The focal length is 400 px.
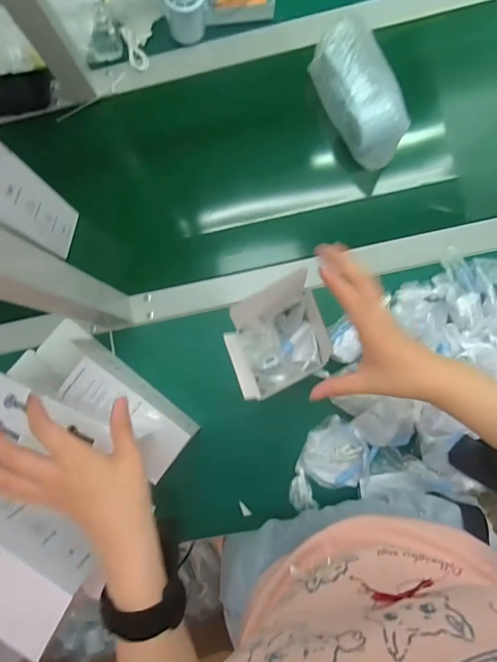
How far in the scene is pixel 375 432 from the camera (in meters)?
0.496

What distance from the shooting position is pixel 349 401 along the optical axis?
51.1 cm

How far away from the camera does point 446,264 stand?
0.497 meters

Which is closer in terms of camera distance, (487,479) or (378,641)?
(378,641)

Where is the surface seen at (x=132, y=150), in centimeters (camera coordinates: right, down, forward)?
(-21.3, -33.1, 72.8)

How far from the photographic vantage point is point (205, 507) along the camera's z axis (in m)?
0.522

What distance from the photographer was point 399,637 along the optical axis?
0.637ft

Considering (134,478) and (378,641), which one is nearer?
(378,641)

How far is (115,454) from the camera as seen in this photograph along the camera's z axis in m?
0.316

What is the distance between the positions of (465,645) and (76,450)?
267 mm

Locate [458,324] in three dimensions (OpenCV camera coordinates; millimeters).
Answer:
(255, -7, 493)

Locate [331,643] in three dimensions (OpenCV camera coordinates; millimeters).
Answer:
(42, 158, 201)

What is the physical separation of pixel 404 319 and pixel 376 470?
196 mm

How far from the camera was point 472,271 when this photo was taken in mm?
500

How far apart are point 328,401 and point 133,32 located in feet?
1.988

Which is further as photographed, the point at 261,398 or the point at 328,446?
the point at 328,446

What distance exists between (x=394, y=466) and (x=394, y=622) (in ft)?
1.064

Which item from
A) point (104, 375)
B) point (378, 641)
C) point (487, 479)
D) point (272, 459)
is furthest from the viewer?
point (272, 459)

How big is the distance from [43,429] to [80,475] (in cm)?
4.6

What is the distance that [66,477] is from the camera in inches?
11.76

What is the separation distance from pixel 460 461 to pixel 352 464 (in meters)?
0.162

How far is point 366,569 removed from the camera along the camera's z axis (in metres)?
0.294

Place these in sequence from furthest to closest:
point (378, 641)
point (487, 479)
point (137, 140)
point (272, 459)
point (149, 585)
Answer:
point (137, 140) > point (272, 459) > point (487, 479) > point (149, 585) > point (378, 641)
